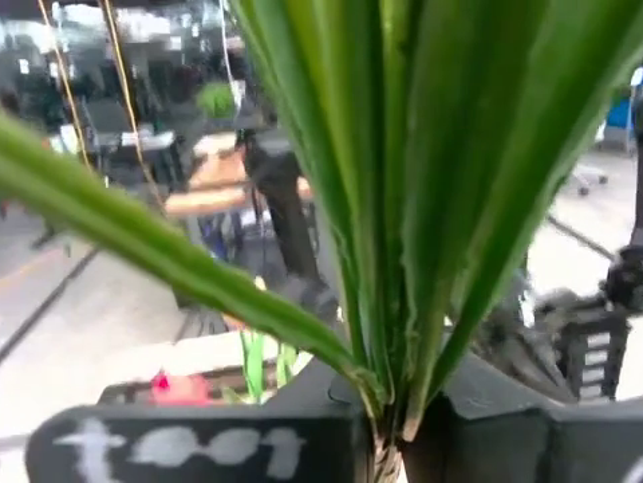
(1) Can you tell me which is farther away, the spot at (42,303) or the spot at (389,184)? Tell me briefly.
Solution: The spot at (42,303) lies farther out.
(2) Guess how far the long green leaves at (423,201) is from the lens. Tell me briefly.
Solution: Somewhere near 0.06 m.
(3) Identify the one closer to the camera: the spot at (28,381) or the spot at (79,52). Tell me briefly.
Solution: The spot at (28,381) is nearer.
